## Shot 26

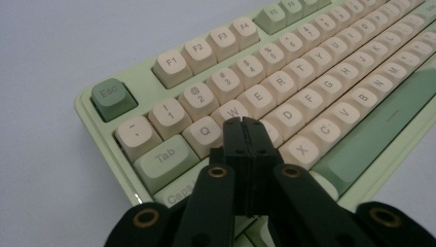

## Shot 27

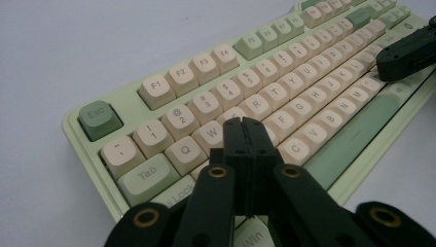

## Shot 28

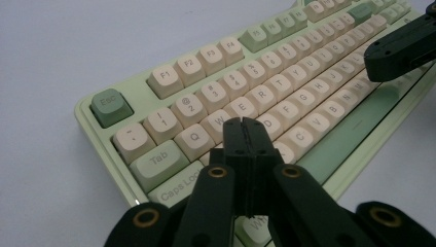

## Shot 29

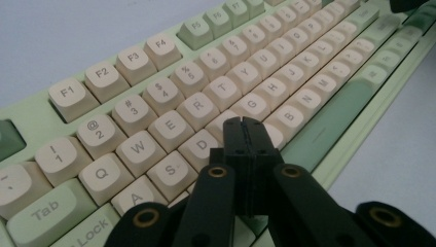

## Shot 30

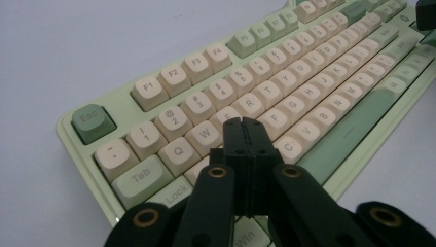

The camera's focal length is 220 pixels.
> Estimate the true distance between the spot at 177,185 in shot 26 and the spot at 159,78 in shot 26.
About 7 cm.
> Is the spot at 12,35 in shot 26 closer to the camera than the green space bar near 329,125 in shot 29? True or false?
False.
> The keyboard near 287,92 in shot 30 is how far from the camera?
About 16 cm.
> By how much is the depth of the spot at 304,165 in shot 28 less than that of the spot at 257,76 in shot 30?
3 cm.
